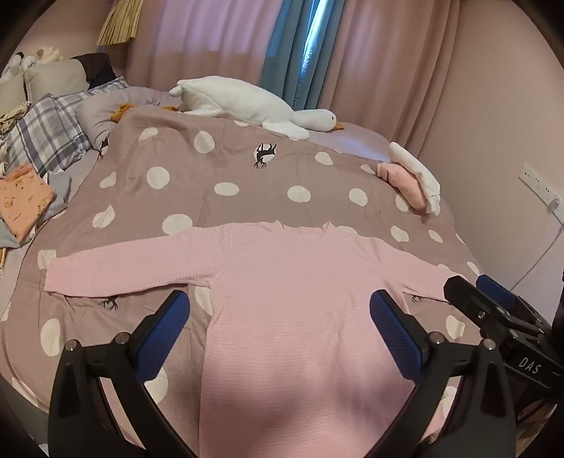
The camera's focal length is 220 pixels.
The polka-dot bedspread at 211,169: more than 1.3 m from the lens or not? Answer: Nope
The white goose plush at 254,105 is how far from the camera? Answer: 0.695 m
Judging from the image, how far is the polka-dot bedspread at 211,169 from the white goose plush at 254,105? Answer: 0.319 m
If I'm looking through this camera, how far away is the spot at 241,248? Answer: 0.409 m
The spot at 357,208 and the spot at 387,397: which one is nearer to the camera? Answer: The spot at 387,397
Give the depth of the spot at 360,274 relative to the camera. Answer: 0.422 m
